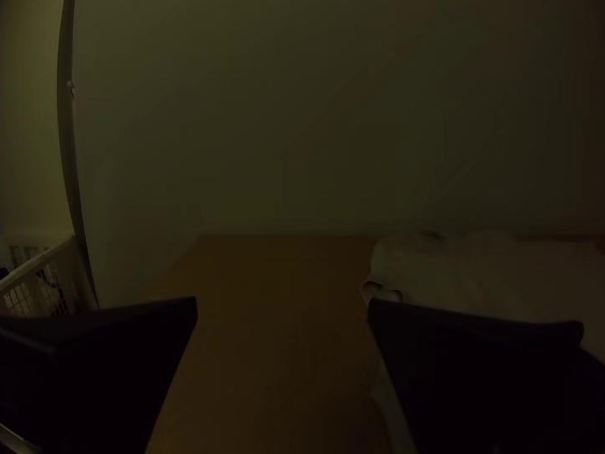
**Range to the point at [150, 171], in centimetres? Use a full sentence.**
The range from the camera to the point at [150, 171] is 56.4cm.

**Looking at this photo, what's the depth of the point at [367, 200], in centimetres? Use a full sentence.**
By my estimate, the point at [367, 200] is 57.8cm from the camera.

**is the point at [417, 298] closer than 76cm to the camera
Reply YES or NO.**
YES.

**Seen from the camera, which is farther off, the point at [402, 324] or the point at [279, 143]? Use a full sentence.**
Comparing the point at [402, 324] with the point at [279, 143], the object at greater depth is the point at [279, 143].

